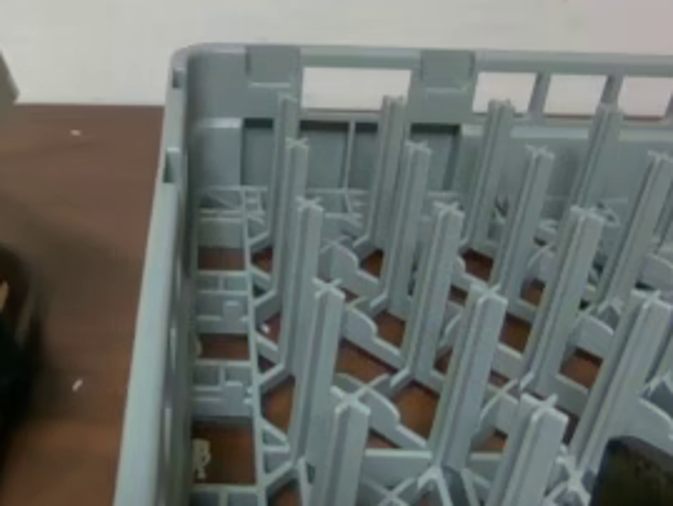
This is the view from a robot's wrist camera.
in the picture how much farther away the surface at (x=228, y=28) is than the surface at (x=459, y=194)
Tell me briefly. Around 8.8 centimeters, I think.
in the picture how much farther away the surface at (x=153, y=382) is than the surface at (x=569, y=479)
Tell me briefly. Around 11.4 centimeters, I think.
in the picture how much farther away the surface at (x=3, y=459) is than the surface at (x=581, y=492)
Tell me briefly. Around 21.3 centimeters, I think.
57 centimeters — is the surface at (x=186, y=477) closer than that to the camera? Yes.
